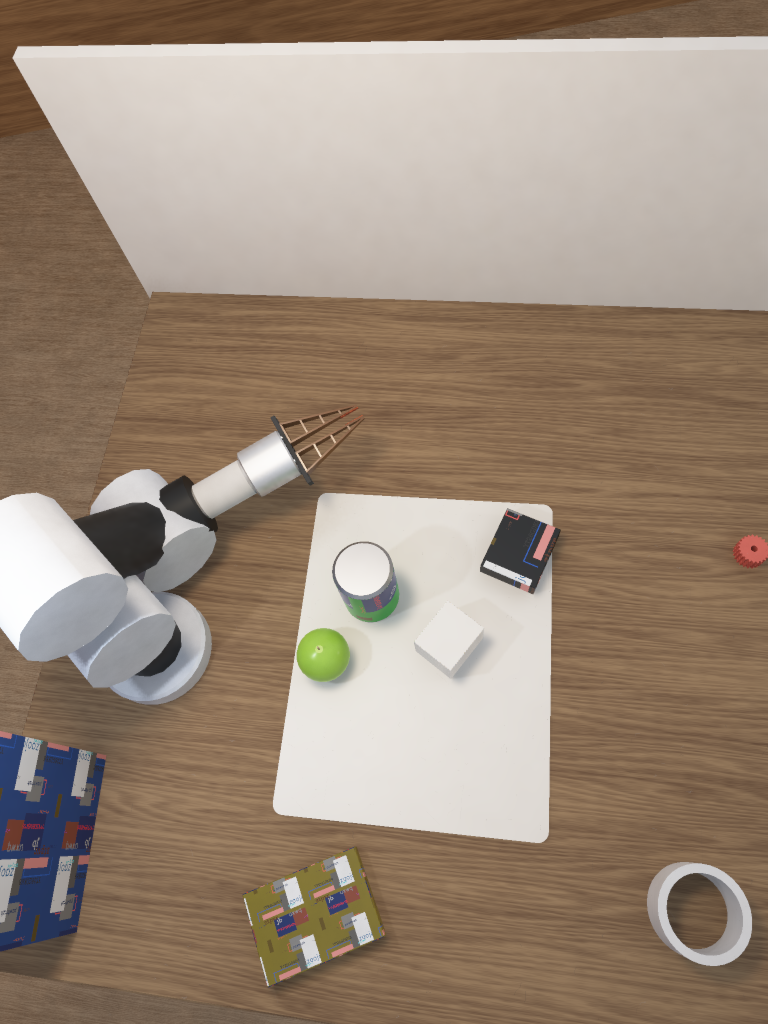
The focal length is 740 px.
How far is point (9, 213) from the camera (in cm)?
264.5
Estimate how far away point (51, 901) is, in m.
0.802
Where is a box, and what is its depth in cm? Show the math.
Position in the image: (520, 551)
Edge pixels: (505, 582), (533, 519)
Size in the image = sqrt((533 - 505)^2 + (582 - 519)^2) = 69 px
Actual size ≈ 9.3 cm
Depth = focal length * actual size / size in the image = 740 * 9.3 / 69 = 99.7 cm
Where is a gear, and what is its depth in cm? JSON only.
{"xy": [751, 551], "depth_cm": 94.1}
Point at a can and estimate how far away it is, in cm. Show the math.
Position in the image: (366, 581)
Edge pixels: (338, 589), (394, 575)
Size in the image = sqrt((394 - 338)^2 + (589 - 575)^2) = 58 px
Actual size ≈ 6.8 cm
Depth = focal length * actual size / size in the image = 740 * 6.8 / 58 = 86.8 cm
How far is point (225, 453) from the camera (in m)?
1.095
